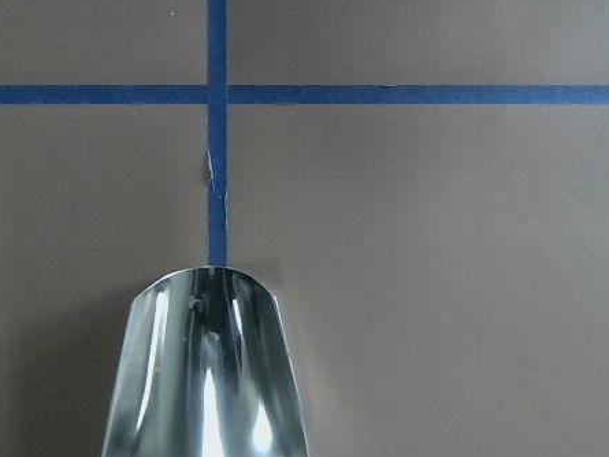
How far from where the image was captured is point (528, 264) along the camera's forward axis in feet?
1.097

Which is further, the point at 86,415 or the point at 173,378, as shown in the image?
the point at 86,415

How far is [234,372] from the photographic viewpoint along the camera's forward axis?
1.038 feet

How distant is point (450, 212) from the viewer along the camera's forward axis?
1.090 ft

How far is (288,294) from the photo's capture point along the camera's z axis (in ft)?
1.094

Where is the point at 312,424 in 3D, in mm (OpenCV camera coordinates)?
(4, 103, 336)

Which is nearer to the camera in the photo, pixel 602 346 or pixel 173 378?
pixel 173 378

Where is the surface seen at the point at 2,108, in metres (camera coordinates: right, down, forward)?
(-0.155, -0.062, 0.327)

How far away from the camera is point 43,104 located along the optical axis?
0.327 metres

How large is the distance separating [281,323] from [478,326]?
4.11 inches

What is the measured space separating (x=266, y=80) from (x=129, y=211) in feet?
0.323

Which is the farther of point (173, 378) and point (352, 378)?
point (352, 378)

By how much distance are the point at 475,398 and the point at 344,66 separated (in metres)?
0.189

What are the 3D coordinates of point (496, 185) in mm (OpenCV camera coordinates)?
(101, -23, 332)

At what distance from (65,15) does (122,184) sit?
9.1 cm

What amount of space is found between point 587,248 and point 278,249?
16.5cm

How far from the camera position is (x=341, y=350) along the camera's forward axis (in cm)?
33.5

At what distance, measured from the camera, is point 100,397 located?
33.4 centimetres

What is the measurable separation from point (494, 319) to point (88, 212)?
220 millimetres

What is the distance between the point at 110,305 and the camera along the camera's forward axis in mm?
332

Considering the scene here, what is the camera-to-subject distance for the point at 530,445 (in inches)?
13.33
